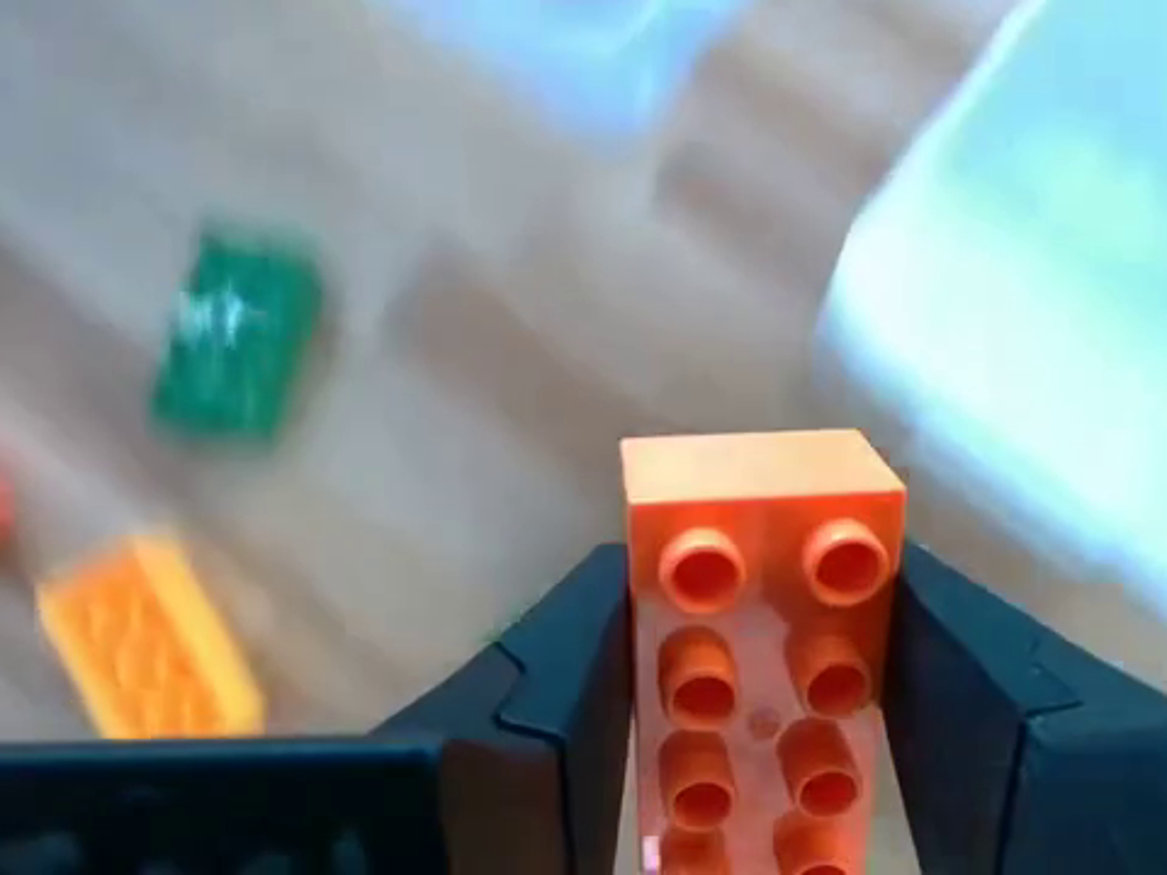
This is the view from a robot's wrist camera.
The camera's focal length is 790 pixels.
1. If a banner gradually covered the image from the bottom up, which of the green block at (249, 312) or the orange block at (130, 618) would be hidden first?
the orange block
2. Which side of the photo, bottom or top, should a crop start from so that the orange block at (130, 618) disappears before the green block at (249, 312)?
bottom
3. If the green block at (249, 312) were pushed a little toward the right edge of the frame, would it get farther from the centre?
no
